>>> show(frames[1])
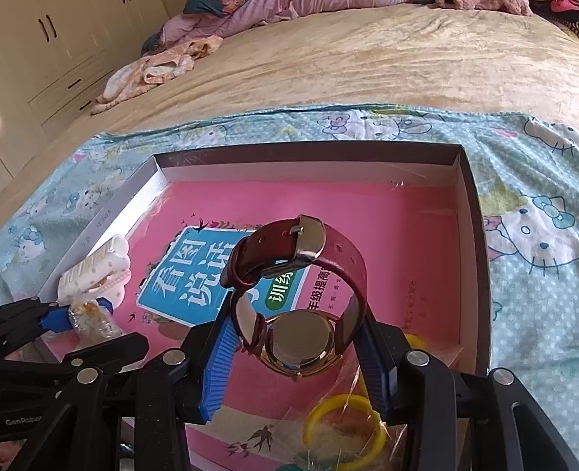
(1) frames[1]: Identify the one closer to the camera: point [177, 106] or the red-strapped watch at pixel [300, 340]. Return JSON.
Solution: {"answer": "red-strapped watch at pixel [300, 340]"}
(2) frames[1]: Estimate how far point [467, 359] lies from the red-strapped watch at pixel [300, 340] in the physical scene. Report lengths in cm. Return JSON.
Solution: {"answer_cm": 7.7}
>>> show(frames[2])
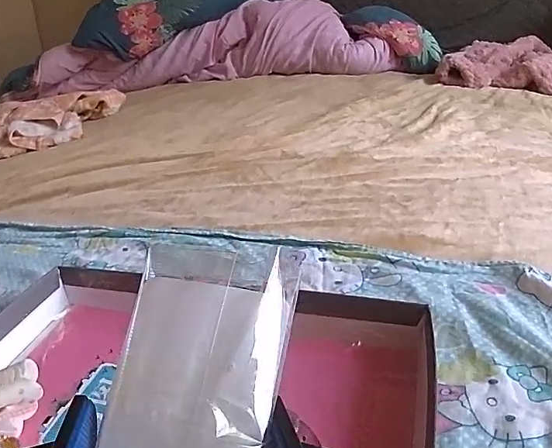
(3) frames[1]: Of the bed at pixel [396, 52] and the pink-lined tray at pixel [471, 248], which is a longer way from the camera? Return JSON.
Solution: {"answer": "bed"}
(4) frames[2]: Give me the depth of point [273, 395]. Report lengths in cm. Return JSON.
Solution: {"answer_cm": 10.3}
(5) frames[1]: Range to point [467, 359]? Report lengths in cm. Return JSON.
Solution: {"answer_cm": 10.8}
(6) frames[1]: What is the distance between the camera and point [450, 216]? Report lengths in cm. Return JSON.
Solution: {"answer_cm": 18.6}
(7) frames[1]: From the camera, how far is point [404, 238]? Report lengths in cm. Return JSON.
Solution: {"answer_cm": 18.5}
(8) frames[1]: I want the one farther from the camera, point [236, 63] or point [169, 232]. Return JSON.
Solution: {"answer": "point [236, 63]"}
